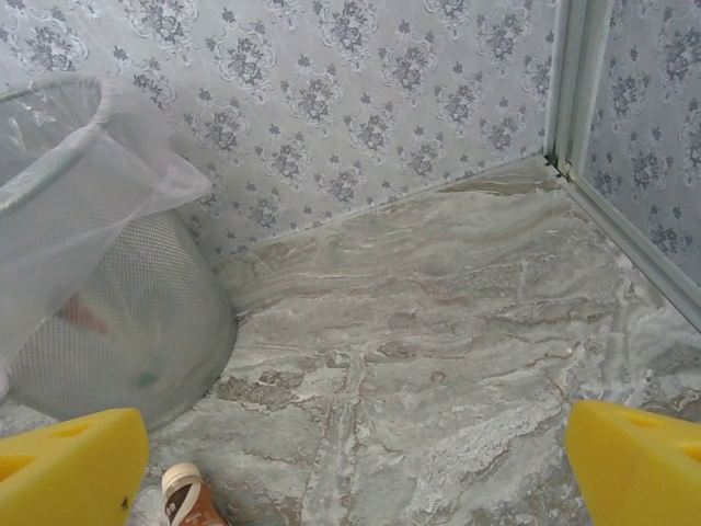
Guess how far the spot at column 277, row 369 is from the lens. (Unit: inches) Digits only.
18.1

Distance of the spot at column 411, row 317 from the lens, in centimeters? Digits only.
46.2

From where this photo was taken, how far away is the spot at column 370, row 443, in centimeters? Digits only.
38.3

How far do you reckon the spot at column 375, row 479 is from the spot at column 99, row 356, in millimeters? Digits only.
259

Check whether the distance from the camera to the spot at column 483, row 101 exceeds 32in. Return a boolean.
false

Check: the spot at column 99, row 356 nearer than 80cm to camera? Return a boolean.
true

